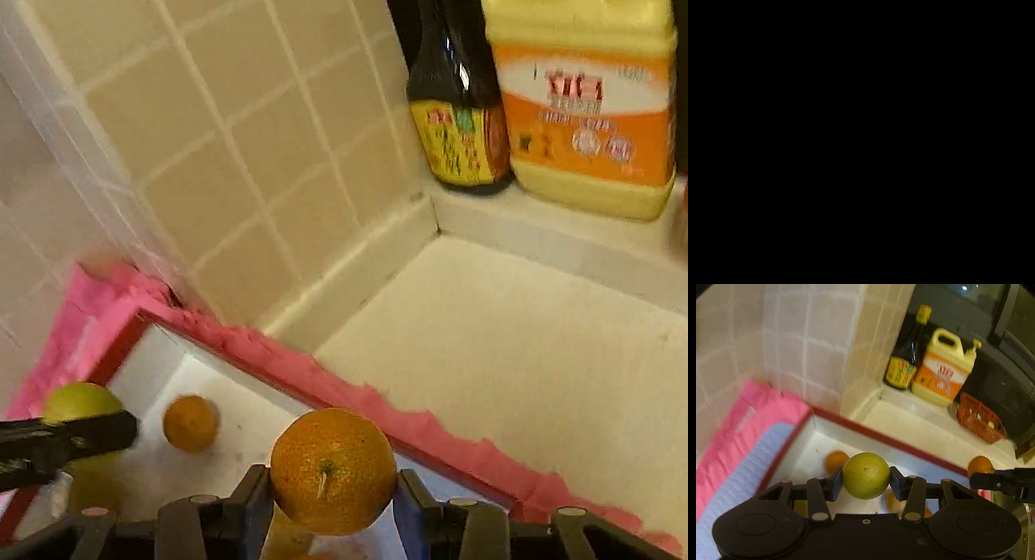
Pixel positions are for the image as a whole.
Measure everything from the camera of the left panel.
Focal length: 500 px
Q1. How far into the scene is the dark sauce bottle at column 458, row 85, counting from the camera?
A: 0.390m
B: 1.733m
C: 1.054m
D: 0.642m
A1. A

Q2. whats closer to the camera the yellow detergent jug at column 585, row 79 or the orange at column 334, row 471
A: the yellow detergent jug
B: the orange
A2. B

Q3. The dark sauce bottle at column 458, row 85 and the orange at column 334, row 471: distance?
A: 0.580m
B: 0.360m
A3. B

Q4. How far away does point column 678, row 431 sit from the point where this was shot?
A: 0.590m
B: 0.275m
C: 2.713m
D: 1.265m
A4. B

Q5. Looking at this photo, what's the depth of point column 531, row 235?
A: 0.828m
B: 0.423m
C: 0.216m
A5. B

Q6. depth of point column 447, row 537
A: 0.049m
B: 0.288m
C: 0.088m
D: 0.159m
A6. C

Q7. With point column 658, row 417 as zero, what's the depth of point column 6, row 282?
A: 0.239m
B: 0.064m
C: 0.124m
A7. C

